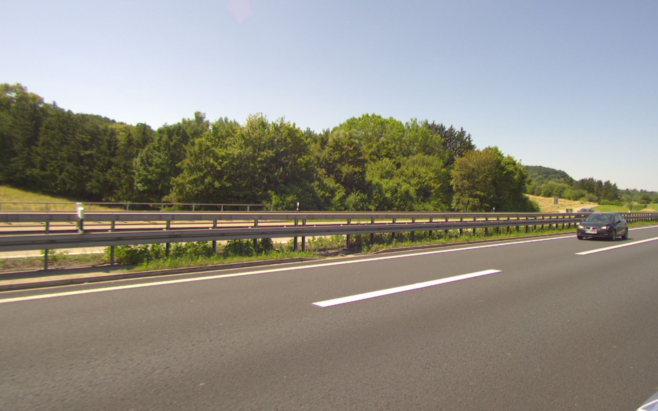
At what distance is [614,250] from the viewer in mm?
15418

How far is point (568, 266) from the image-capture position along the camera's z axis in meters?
10.8

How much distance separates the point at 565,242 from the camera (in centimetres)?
1871

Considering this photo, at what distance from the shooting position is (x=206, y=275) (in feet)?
30.3

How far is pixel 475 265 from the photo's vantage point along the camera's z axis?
10.8 m

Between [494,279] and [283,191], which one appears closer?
[494,279]

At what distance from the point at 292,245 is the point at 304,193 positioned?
2198cm

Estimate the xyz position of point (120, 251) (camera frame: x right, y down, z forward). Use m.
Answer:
(-5.36, 1.14, 10.34)

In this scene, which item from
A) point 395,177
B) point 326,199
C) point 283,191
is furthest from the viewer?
point 395,177

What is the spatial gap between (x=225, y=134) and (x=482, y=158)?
36.7m

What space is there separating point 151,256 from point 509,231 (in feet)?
65.9

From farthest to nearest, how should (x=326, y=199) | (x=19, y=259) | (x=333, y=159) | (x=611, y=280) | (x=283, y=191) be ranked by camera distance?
(x=333, y=159) → (x=326, y=199) → (x=283, y=191) → (x=19, y=259) → (x=611, y=280)

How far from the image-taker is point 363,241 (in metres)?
15.4

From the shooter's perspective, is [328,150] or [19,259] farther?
[328,150]

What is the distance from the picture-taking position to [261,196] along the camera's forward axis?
34314mm

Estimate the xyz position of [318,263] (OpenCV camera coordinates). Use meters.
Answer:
(-0.29, 1.56, 11.26)

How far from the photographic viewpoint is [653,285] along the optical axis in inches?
318

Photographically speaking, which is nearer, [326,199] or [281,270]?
[281,270]

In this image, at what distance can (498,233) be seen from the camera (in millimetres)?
21773

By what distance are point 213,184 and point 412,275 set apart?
26368mm

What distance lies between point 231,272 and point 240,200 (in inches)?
1004

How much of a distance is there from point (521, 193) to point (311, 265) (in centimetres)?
6175

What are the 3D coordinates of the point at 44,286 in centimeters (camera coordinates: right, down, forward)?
(-569, 157, 804)
